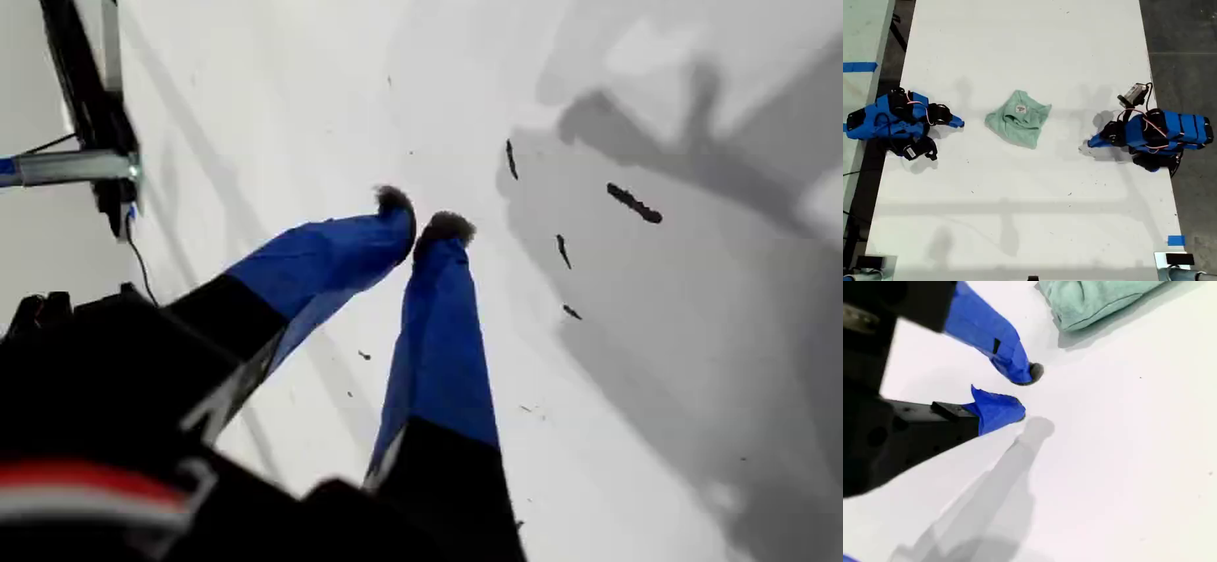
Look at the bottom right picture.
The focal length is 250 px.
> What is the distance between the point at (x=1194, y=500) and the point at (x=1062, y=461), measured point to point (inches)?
2.4
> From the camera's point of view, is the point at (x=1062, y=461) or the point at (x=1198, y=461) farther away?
point at (x=1062, y=461)
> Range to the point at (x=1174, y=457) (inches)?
4.4
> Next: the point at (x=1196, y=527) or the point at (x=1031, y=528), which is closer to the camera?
point at (x=1196, y=527)
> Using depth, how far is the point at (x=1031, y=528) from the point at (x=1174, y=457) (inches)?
2.9
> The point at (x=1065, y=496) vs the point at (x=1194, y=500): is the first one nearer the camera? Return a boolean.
false
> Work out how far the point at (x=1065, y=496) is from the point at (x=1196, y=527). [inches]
2.0
